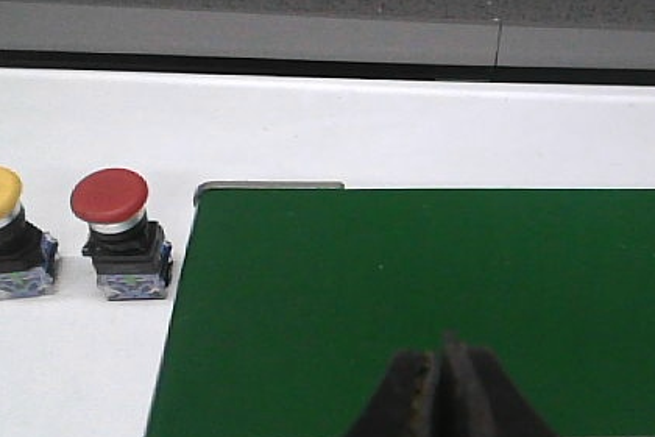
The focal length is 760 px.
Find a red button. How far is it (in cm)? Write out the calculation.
Pixel: (111, 195)
Edges: (72, 195), (147, 195)
Apparent size = 147 - 72 = 75 px
True size: about 3.7 cm
Distance from the camera = focal length * true size / apparent size = 760 * 3.7 / 75 = 37.5 cm
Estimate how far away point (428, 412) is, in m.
0.10
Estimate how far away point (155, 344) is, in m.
0.43
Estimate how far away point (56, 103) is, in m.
0.56
